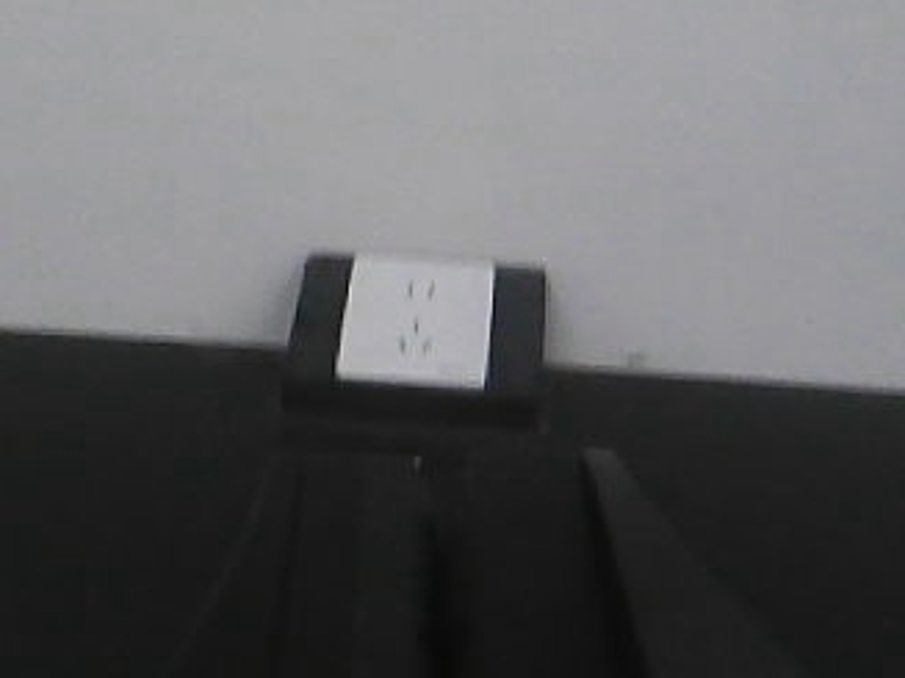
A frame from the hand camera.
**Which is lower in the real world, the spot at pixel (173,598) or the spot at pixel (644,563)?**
spot at pixel (173,598)

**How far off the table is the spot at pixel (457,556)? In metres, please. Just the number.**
0.328

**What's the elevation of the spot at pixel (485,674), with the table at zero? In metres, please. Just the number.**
0.329

